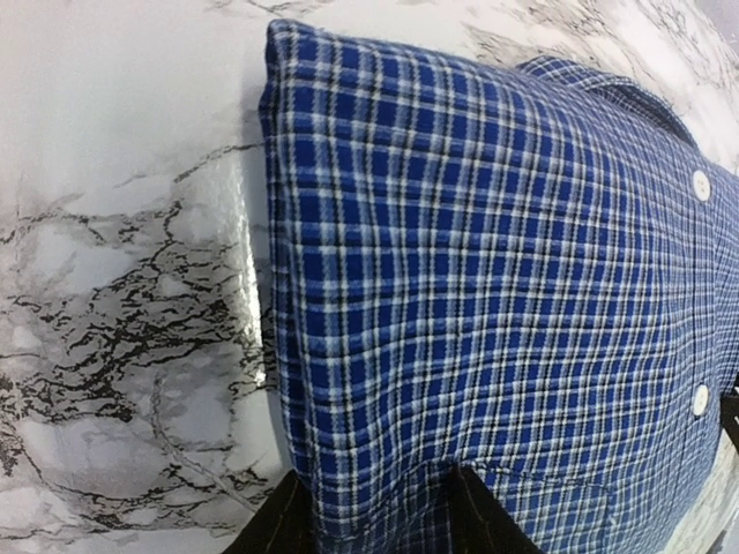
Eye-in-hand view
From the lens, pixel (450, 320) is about 3.6 inches away.
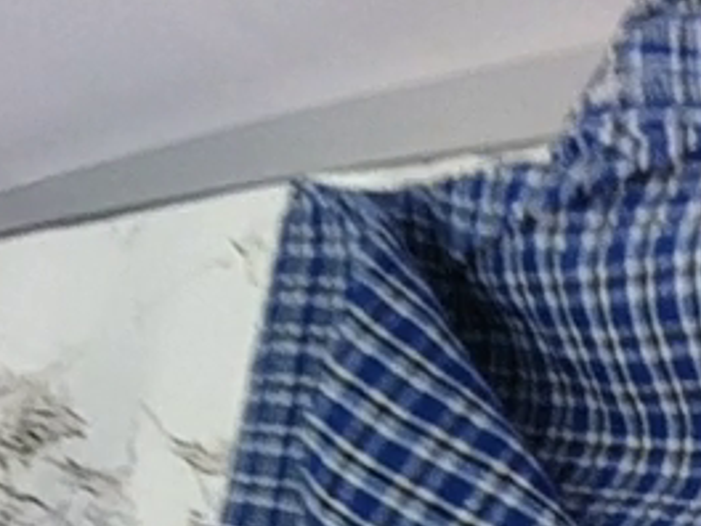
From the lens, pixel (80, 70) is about 10.5 inches away.
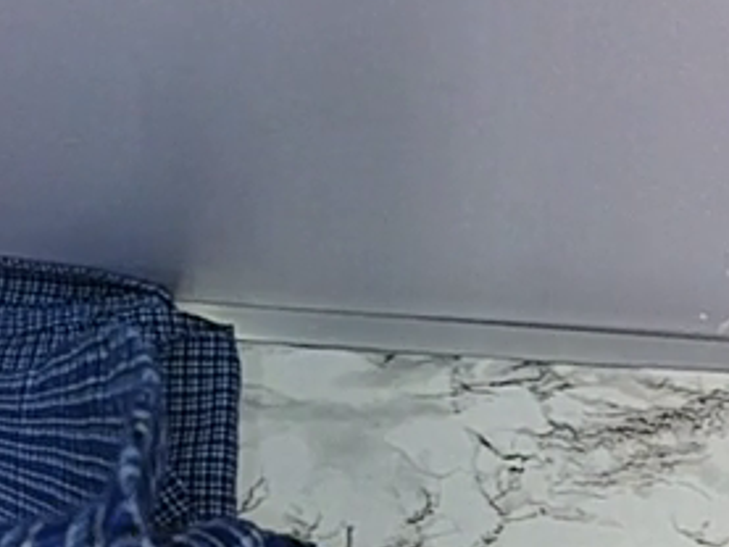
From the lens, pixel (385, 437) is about 16.9 inches away.
